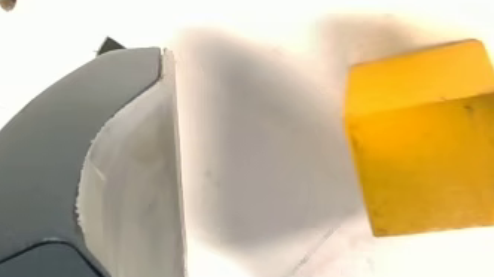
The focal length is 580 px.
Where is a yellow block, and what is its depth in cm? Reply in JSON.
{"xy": [426, 112], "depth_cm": 15.3}
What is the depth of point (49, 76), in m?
0.23
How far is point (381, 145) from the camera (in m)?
0.16
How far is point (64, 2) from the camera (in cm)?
21.5
